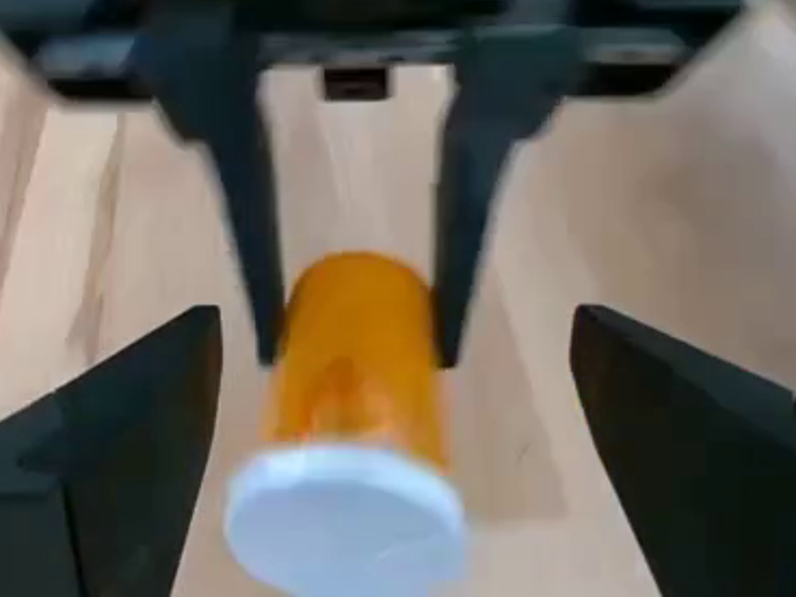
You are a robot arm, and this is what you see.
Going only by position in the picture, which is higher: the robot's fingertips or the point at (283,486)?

the robot's fingertips

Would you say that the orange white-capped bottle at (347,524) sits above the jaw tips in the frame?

no

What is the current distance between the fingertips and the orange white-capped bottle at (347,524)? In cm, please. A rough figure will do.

5 cm

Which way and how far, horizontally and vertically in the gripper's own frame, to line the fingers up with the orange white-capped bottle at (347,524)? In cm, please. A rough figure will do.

1 cm to the left / 5 cm down

